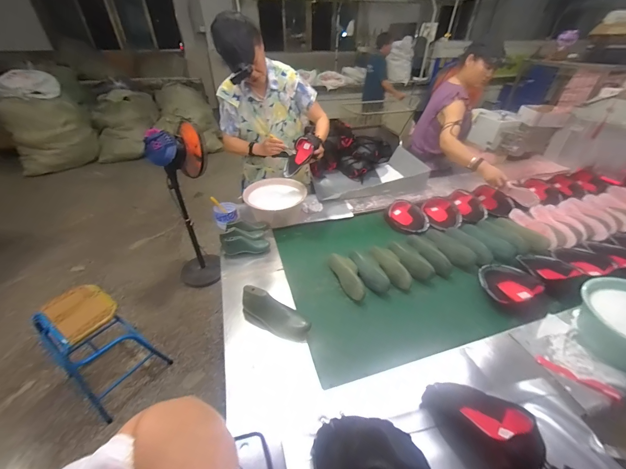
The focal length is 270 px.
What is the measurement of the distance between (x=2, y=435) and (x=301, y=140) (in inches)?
77.73

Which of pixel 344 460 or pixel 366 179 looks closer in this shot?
pixel 344 460

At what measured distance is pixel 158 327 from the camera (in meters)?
1.674

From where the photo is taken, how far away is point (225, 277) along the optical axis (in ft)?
3.410

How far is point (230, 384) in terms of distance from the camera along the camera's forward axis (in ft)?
2.461

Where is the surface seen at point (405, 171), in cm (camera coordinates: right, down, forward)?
(61.6, -41.5, 177.3)

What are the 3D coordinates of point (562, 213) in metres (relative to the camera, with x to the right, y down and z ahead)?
(1.297, -0.110, 1.389)

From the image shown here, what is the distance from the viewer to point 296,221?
1.351 meters

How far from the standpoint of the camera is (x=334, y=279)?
1.070 m

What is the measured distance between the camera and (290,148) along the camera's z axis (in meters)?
1.330

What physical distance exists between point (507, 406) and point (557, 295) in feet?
1.841

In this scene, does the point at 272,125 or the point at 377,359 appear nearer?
the point at 377,359

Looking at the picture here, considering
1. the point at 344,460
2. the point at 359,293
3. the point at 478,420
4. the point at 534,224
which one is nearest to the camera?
the point at 344,460

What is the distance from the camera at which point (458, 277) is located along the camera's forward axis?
42.35 inches

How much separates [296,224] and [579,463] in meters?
1.161

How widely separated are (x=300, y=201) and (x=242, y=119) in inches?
20.43

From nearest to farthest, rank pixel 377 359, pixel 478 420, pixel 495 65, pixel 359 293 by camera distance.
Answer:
1. pixel 478 420
2. pixel 377 359
3. pixel 359 293
4. pixel 495 65

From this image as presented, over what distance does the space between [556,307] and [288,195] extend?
3.865 feet

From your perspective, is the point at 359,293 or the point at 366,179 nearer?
the point at 359,293

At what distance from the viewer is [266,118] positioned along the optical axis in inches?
51.71

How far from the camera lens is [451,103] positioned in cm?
154.1

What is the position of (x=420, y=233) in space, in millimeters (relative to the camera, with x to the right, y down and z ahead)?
(519, -6, 1287)

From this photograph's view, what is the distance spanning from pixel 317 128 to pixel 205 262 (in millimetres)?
1315
